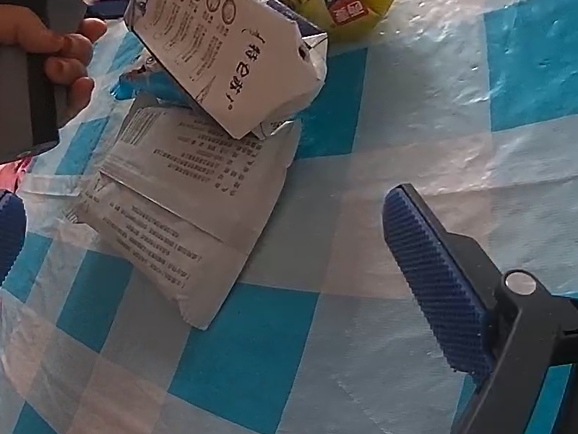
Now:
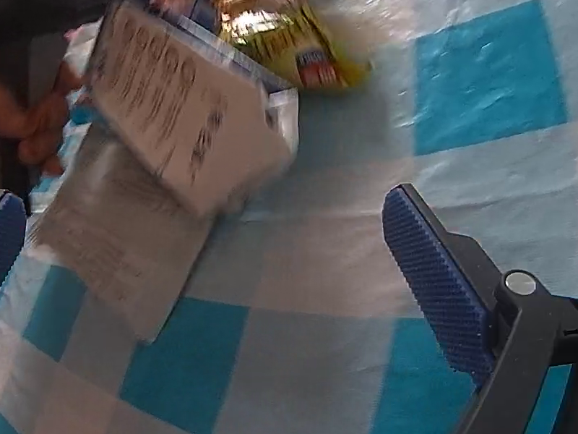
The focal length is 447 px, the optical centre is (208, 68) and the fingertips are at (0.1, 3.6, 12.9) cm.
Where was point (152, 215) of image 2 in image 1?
[208, 192]
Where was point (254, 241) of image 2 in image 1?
[323, 223]
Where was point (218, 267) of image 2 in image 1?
[282, 250]
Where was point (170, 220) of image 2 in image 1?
[228, 199]
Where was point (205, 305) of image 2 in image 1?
[268, 290]
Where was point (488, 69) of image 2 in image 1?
[560, 44]
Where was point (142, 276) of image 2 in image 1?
[196, 258]
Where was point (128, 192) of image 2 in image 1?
[182, 167]
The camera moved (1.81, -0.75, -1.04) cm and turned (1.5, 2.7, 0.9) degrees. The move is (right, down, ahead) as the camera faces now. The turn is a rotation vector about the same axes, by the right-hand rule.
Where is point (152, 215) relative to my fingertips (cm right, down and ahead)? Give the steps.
In image 1: (208, 192)
Lens distortion: too large to triangulate
Estimated depth ≈ 19.1 cm
Right of the camera ≈ -2.5 cm
Down from the camera ≈ 6.6 cm
From the fingertips = (right, down, depth) - fingertips = (-2.5, 6.6, 19.1) - (0.1, 3.6, 12.9) = (-2.6, 3.0, 6.2) cm
Would the fingertips close on that exact spot? no
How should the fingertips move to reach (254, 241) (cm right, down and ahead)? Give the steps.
In image 1: (323, 223)
Lens distortion: too large to triangulate
Estimated depth ≈ 16.6 cm
Right of the camera ≈ 1.8 cm
Down from the camera ≈ 6.8 cm
From the fingertips = (right, down, depth) - fingertips = (1.8, 6.8, 16.6) - (0.1, 3.6, 12.9) = (1.7, 3.2, 3.7) cm
Would the fingertips close on that exact spot? no
